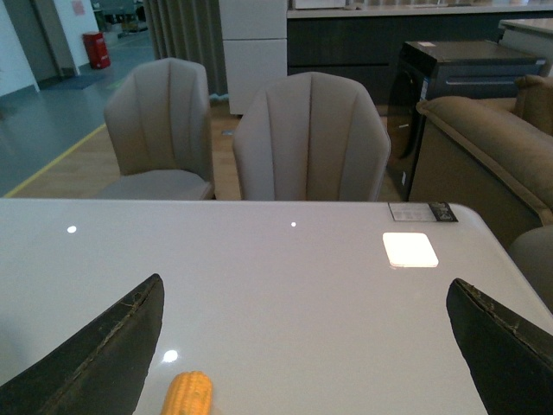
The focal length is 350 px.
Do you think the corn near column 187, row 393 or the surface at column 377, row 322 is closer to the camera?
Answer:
Of the corn near column 187, row 393 and the surface at column 377, row 322, nearest the camera position is the corn near column 187, row 393.
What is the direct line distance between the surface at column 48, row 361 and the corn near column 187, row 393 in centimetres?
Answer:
Going straight from the surface at column 48, row 361 to the corn near column 187, row 393 covers 35.2 centimetres.
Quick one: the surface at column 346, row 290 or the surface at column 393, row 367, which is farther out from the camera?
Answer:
When the surface at column 393, row 367 and the surface at column 346, row 290 are compared by camera distance, the farther is the surface at column 346, row 290.
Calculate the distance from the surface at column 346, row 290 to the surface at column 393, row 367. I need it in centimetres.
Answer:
The Euclidean distance from the surface at column 346, row 290 to the surface at column 393, row 367 measures 15.0 centimetres.
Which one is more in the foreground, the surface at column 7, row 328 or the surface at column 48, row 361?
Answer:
Of the surface at column 7, row 328 and the surface at column 48, row 361, the shallower in depth is the surface at column 48, row 361.
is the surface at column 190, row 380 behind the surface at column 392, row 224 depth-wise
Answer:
No
